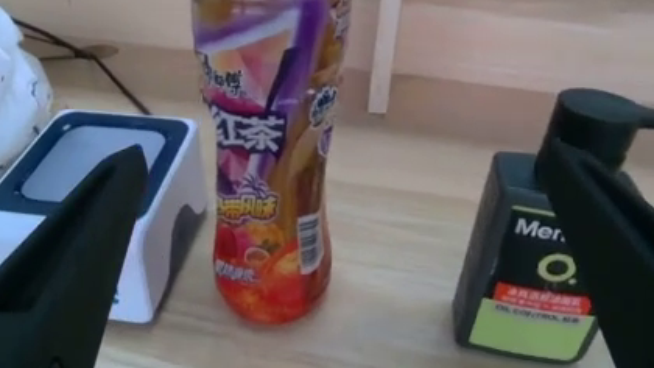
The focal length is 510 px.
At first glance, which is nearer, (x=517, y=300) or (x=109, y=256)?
(x=109, y=256)

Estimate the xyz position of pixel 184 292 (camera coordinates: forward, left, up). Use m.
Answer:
(0.289, 0.083, -0.063)

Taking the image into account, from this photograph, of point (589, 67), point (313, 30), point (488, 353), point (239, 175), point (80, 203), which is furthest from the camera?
point (589, 67)

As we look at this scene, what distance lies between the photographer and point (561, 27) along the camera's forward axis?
20.23 inches

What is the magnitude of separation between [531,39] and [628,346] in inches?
19.47

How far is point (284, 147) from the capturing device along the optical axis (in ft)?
0.69

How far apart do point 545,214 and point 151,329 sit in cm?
20.4

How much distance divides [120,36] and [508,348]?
554mm

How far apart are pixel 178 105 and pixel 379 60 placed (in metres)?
0.19

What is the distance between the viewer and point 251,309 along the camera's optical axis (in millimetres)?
262

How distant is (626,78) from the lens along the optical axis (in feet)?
1.71

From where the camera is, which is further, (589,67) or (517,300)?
(589,67)

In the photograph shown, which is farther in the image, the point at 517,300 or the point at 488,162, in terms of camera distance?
the point at 488,162

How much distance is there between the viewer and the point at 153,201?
25.8 cm

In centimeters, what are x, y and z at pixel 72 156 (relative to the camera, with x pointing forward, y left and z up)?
(28.5, 14.7, 1.6)

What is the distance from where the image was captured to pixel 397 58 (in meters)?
0.56

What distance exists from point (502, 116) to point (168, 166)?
33.9 cm

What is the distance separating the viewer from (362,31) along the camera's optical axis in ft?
1.77

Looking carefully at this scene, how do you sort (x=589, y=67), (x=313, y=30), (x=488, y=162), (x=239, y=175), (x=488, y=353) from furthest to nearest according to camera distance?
(x=589, y=67), (x=488, y=162), (x=488, y=353), (x=239, y=175), (x=313, y=30)

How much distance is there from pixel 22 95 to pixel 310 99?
30.1cm

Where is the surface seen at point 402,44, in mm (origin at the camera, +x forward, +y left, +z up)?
(552, -81, 152)

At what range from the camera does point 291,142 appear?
21.2 cm

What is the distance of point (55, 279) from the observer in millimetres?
80
